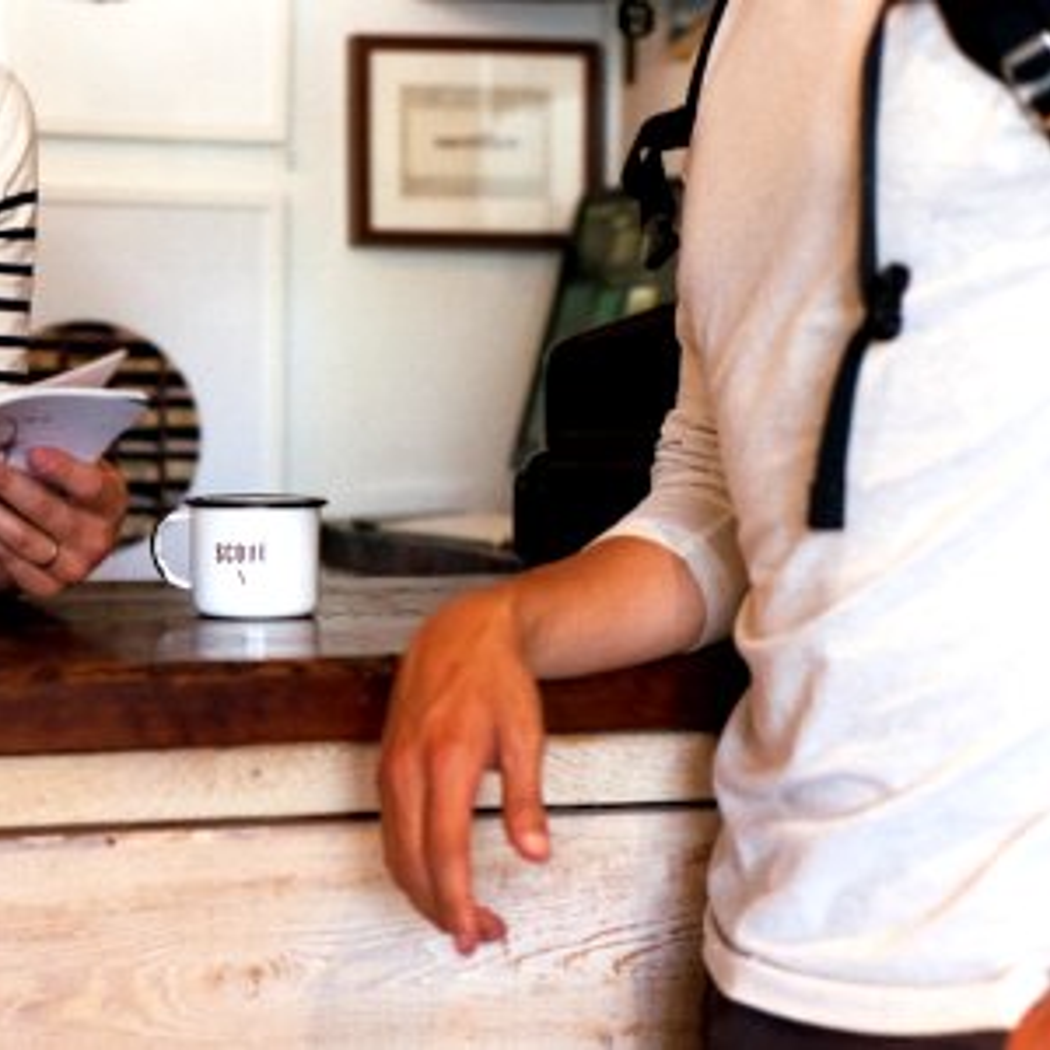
In this image, the depth of the black bag @ (596, 432) is roughly 2.37 meters.
The width across the white enamel mug works out to 0.08 meters.
